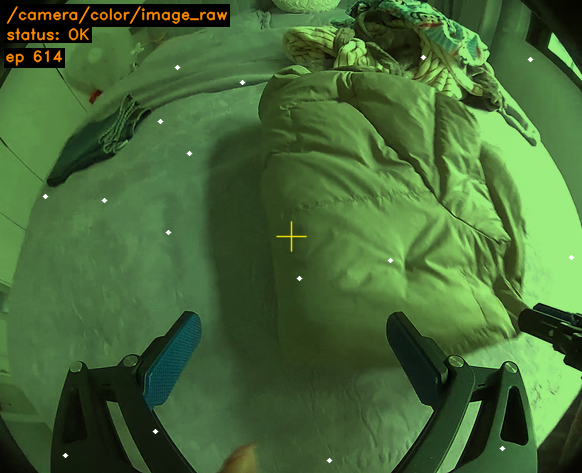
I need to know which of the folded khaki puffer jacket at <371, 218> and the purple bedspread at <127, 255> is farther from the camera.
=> Probably the purple bedspread.
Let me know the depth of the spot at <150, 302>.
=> Looks like 24.7 centimetres.
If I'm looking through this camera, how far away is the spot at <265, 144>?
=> Around 22.2 centimetres.
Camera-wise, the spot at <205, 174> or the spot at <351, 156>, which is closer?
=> The spot at <351, 156>, I think.
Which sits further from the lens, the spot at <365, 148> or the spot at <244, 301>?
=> The spot at <244, 301> sits farther back.
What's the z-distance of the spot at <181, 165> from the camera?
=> It's 32.2 centimetres away.
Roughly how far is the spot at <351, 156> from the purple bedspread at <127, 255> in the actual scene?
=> ~32.7 centimetres
